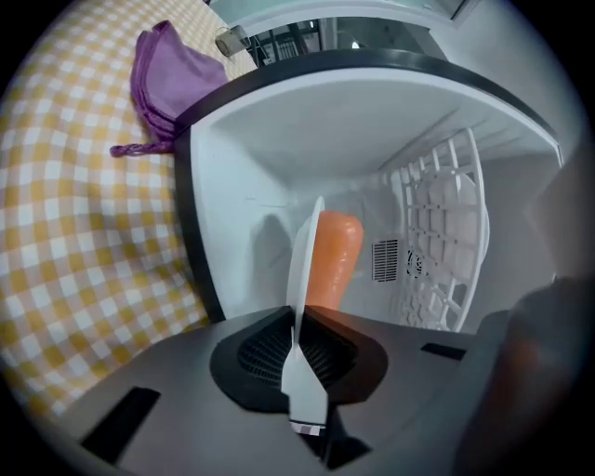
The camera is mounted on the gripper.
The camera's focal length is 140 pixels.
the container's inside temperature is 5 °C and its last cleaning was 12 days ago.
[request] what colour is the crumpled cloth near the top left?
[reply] purple
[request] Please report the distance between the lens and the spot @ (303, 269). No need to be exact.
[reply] about 95 millimeters
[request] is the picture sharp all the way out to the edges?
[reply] no, it's a bit soft overall and the edges are blurry and dark.
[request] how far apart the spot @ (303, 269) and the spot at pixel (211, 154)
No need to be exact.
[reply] about 95 millimeters
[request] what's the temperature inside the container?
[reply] it's 5 °C inside the container.
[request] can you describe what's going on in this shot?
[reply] a gripper is holding a thin white item over a white container with an orange, carrot-like object and a white plastic rack in it. a checked cloth and a crumpled piece of fabric lie off to the left. the view is wide and curved, with dark corners.
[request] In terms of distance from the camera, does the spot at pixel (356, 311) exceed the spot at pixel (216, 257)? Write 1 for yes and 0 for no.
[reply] 1
